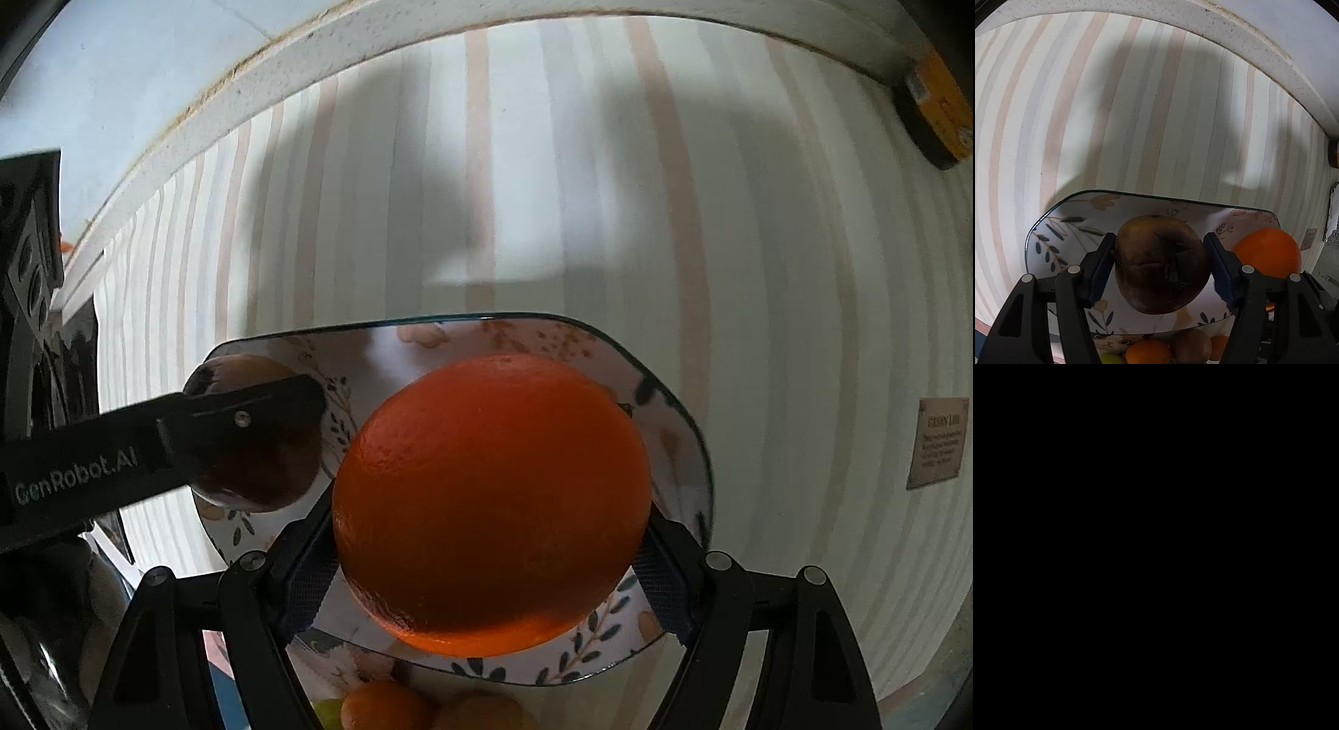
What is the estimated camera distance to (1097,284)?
72mm

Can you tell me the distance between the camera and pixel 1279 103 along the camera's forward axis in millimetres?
175

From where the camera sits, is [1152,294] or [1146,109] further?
[1146,109]

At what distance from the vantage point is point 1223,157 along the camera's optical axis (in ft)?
0.530

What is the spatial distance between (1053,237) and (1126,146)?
0.093 metres

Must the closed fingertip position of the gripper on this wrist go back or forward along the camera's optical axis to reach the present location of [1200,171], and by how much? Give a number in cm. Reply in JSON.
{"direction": "forward", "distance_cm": 2.9}

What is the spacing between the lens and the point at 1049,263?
0.109 meters

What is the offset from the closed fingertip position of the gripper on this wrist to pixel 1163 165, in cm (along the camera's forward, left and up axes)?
(1.9, -0.3, 5.5)

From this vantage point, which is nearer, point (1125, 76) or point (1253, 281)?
point (1253, 281)

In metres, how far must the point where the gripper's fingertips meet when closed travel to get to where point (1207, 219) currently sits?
0.040

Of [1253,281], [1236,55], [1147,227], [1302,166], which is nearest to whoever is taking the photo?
[1253,281]

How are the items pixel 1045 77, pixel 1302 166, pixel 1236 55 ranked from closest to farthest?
pixel 1045 77 < pixel 1236 55 < pixel 1302 166

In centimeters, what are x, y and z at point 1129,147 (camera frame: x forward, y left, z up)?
(13.8, 2.3, 2.8)

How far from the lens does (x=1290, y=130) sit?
0.614 ft

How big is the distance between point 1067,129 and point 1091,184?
51mm

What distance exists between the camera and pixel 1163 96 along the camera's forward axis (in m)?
0.139

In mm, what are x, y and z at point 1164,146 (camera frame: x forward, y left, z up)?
(145, -6, 31)

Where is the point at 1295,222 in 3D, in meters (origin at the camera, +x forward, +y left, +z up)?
(0.218, -0.237, -0.065)

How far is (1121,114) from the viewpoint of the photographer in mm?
133

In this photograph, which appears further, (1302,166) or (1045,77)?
(1302,166)

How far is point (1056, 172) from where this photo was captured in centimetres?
12.5

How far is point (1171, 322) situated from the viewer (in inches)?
5.73

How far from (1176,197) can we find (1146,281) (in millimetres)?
89

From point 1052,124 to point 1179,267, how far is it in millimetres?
141

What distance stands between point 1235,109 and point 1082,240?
0.630 feet

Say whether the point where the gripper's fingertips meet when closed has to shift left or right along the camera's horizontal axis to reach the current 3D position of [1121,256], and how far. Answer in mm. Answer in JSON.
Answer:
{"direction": "left", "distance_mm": 21}

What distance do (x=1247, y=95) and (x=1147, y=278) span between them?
203mm
